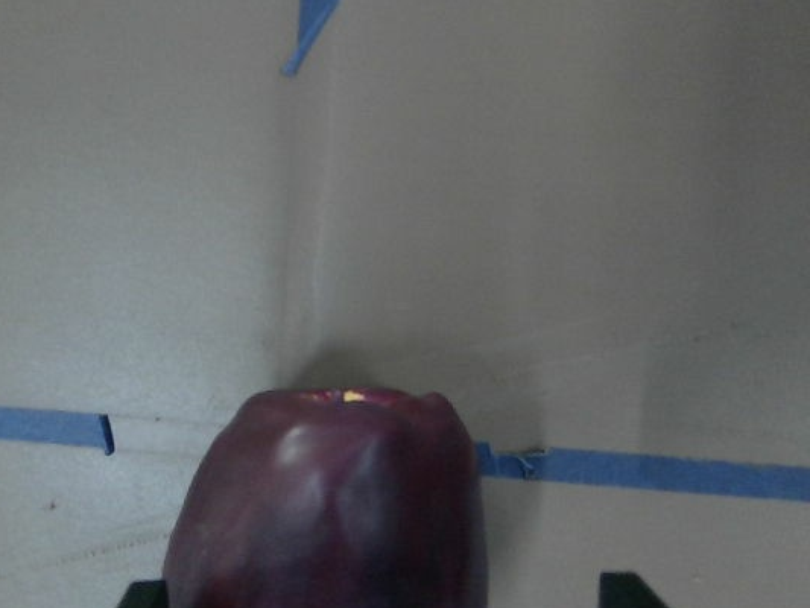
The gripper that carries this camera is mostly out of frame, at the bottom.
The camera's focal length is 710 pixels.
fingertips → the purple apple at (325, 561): 25 mm
